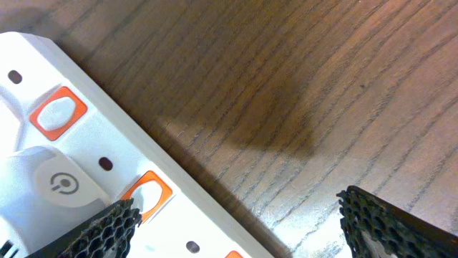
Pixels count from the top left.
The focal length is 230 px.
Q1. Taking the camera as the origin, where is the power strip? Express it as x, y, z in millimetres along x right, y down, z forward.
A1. [-69, -4, 101]

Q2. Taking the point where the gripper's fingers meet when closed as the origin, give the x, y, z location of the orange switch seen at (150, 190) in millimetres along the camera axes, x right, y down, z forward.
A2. [-34, -7, 10]

